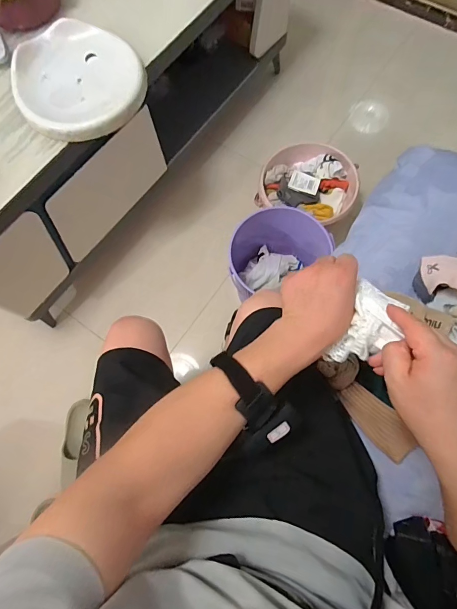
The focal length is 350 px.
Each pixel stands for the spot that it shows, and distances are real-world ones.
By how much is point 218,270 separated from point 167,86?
64.5cm

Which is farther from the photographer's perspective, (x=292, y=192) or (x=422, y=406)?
(x=292, y=192)

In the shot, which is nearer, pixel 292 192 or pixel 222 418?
pixel 222 418

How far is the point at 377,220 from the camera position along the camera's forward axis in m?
0.649

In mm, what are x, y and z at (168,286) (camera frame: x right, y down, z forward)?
(-209, -62, 1215)

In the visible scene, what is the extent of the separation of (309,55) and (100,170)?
3.534 feet

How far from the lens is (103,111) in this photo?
2.296 ft

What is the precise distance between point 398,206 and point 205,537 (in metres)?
0.613

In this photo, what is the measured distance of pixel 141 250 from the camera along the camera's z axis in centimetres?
120.8

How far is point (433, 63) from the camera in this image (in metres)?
1.346

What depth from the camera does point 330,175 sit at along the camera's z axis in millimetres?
997

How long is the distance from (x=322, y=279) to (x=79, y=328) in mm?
1000

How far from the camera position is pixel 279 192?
1.013m

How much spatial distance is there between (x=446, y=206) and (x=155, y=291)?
0.893 meters

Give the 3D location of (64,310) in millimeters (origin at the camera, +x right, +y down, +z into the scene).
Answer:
(-532, 21, 1129)

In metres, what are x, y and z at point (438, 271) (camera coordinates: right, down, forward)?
(0.332, -0.051, 0.546)

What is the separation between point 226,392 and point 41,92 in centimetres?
77.6

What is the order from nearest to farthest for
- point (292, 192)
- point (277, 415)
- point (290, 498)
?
1. point (277, 415)
2. point (290, 498)
3. point (292, 192)

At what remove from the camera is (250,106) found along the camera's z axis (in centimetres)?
130.9

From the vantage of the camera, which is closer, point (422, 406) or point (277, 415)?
point (422, 406)

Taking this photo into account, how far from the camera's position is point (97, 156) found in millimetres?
826

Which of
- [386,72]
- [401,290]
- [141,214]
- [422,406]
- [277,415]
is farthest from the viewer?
[386,72]

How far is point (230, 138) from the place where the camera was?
1285mm
